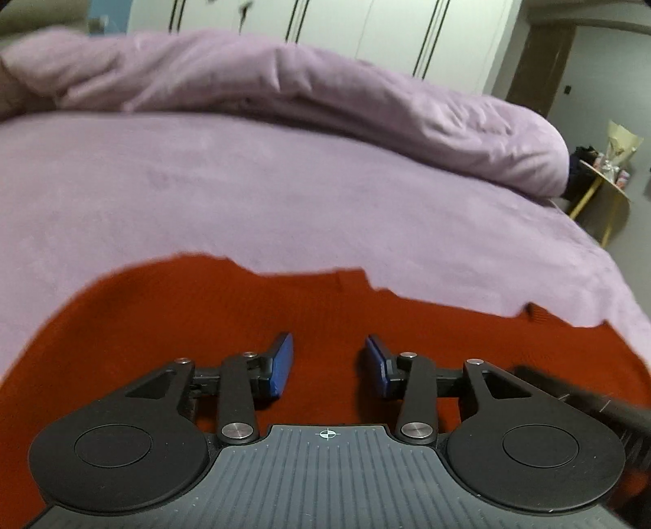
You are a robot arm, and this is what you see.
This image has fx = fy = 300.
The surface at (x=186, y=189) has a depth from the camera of 27 centimeters.
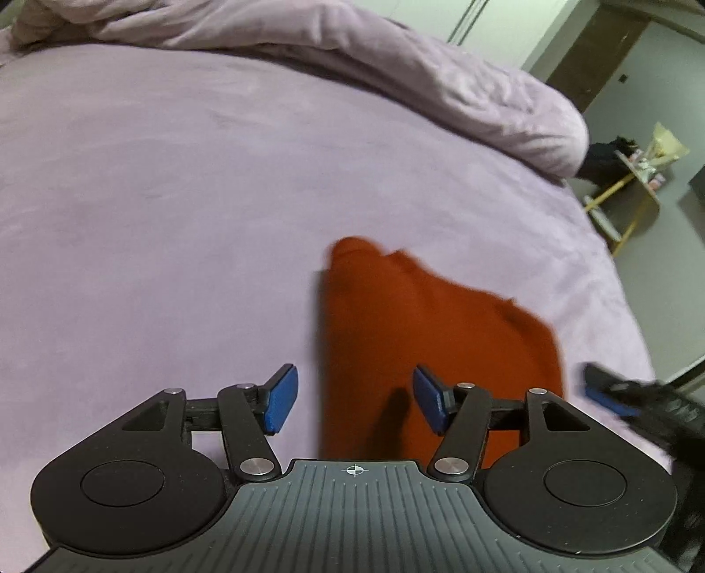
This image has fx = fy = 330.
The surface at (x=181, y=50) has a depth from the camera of 47 centimeters.
